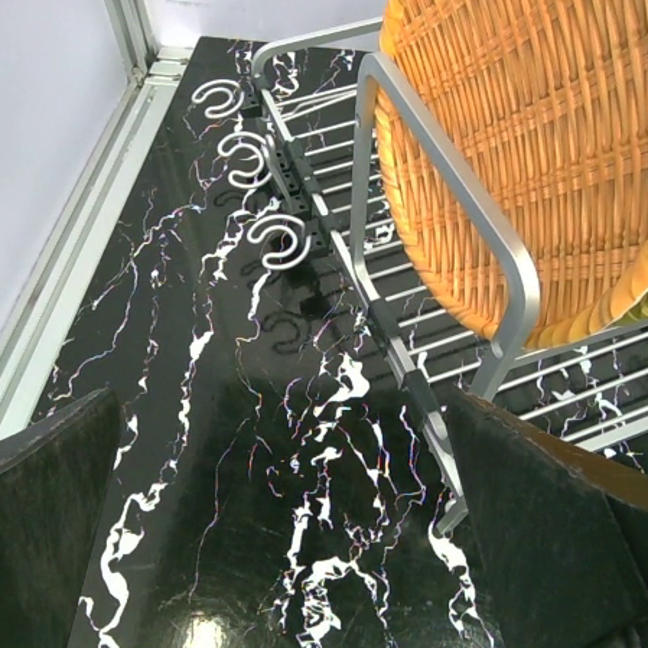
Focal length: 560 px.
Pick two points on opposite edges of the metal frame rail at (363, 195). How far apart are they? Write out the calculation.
Real span ≈ 36.5 cm
Opposite edges: (253, 68), (526, 384)
Span in pixels = √((526 − 253)² + (384 − 68)²) = 418 px
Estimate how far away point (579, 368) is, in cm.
43.5
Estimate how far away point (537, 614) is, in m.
0.098
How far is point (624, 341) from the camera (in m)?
0.444
